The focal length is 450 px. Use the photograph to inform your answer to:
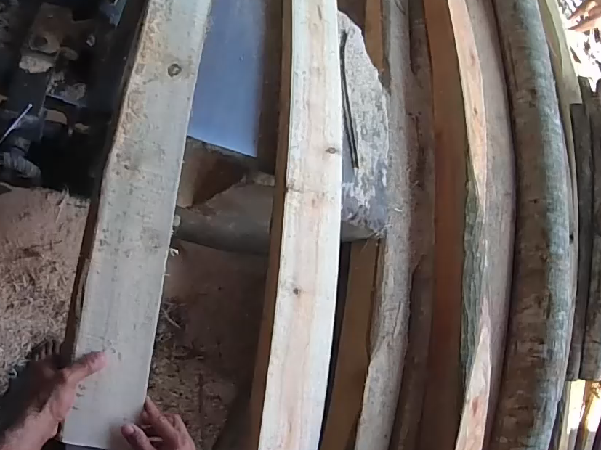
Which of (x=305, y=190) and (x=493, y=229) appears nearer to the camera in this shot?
(x=305, y=190)

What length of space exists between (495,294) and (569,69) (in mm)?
1162

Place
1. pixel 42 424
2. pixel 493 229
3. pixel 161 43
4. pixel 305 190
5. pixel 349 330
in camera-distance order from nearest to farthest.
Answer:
pixel 42 424, pixel 161 43, pixel 305 190, pixel 349 330, pixel 493 229

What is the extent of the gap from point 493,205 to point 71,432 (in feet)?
4.31

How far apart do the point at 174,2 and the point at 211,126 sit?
0.24m

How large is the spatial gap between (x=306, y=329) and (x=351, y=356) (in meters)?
0.39

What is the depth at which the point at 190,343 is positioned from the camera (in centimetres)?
141.2

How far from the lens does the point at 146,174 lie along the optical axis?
61.3 cm

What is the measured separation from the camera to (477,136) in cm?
124.6

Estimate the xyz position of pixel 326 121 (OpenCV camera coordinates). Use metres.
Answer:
(0.053, -0.194, 0.832)

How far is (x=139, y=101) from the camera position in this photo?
0.62 metres

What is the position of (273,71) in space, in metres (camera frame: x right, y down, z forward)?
(-0.045, -0.298, 0.840)

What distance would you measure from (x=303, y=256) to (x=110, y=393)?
37.7 centimetres

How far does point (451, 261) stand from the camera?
3.734 feet

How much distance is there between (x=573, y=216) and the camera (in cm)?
144.6

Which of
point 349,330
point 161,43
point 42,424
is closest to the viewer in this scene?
point 42,424

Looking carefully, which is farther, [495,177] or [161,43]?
[495,177]

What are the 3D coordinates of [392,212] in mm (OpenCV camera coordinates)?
(246, -33, 1170)

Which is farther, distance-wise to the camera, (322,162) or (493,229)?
(493,229)

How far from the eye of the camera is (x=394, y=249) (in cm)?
114.2

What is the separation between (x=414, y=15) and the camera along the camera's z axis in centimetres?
149.2

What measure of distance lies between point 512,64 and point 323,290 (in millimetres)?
1306

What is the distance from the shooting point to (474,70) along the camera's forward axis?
133.3 cm
